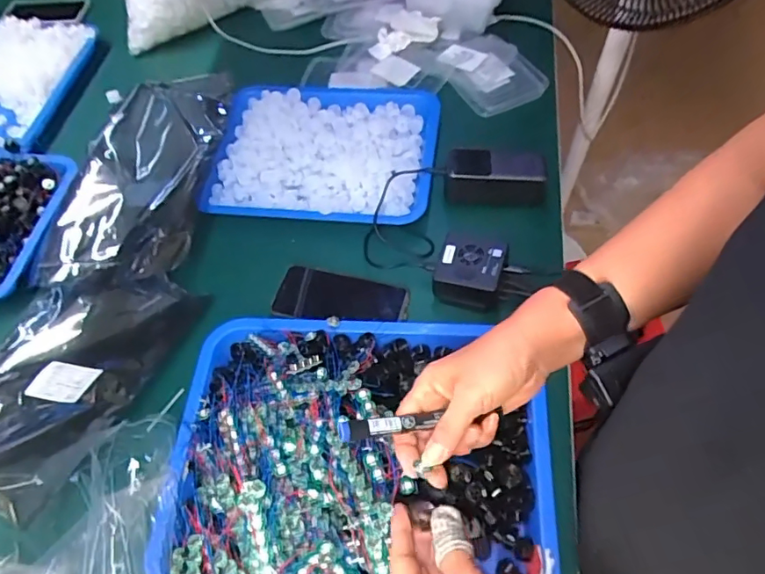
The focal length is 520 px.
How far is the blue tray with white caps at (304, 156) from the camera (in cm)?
73.7
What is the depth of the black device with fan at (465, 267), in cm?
62.5
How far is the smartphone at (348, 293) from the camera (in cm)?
64.2
